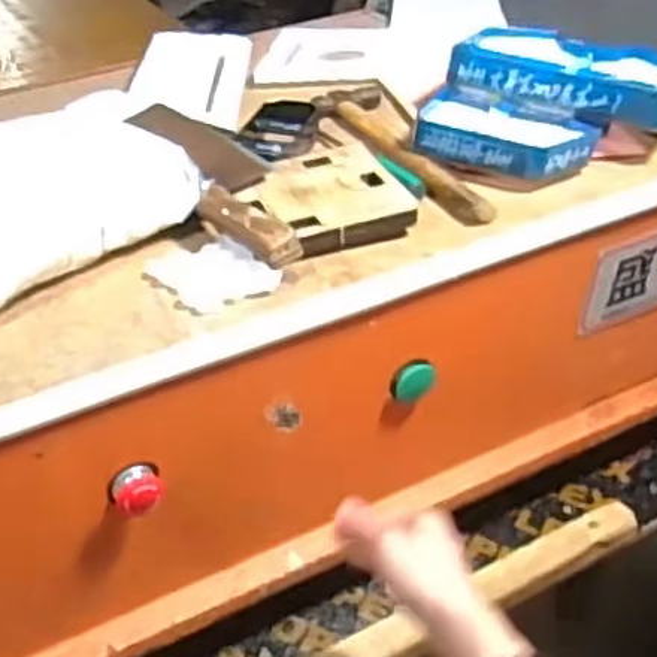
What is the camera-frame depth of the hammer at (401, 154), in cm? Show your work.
Opposite edges: (334, 91), (493, 218)
True size across the view ≈ 19.6 cm
Apparent size = √((493 − 334)² + (218 − 91)²) = 203 px
Focal length ≈ 880 px
Depth = focal length × true size ÷ apparent size = 880 × 19.6 ÷ 203 = 85.0 cm
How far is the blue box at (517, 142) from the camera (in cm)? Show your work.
Opposite edges: (417, 118), (591, 158)
True size across the view ≈ 16.7 cm
Apparent size = √((591 − 417)² + (158 − 118)²) = 179 px
Depth = focal length × true size ÷ apparent size = 880 × 16.7 ÷ 179 = 82.1 cm
